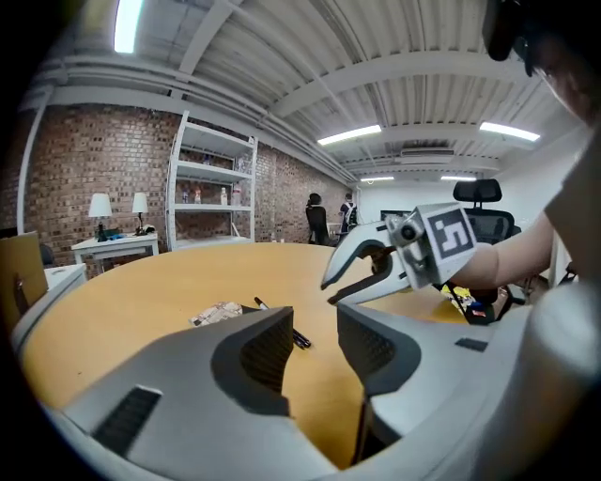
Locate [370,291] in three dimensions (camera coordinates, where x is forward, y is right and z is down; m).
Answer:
(0.155, 0.069, 0.067)

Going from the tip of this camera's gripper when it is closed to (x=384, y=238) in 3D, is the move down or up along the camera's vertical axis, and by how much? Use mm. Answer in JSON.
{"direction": "up", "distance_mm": 50}

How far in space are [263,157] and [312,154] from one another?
4.749ft

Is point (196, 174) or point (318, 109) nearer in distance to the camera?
point (196, 174)

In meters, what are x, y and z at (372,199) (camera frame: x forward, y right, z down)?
(4.974, 2.238, -1.325)

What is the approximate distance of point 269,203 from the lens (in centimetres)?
265.4

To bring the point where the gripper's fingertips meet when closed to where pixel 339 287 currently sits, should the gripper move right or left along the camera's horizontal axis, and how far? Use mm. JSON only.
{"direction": "right", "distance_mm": 55}

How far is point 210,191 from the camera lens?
68.94 inches

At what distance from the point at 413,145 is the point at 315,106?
2740mm

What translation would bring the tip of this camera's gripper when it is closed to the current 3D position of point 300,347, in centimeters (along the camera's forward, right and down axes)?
(3.1, -2.2, 7.8)

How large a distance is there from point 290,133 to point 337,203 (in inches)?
121.67

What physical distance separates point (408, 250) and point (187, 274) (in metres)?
0.486

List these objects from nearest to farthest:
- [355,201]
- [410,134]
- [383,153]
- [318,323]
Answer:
[318,323] → [410,134] → [383,153] → [355,201]

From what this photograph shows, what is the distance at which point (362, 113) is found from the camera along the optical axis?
2.119 meters

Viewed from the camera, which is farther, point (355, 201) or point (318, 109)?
point (355, 201)

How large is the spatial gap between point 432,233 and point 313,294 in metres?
0.230

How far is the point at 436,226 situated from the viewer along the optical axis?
139 mm

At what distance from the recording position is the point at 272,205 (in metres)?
2.736

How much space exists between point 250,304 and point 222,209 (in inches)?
60.16

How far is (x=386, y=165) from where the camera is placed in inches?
151.43

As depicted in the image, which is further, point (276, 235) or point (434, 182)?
point (434, 182)

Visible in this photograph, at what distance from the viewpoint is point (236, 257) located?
499 mm

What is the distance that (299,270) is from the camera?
1.372ft

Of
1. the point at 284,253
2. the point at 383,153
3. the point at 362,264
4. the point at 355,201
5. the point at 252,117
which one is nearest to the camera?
the point at 362,264

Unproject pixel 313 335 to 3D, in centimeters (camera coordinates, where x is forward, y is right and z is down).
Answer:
(16.2, 0.2, 13.1)

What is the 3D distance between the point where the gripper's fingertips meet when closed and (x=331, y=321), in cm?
11.1

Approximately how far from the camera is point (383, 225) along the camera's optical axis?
18.0 centimetres
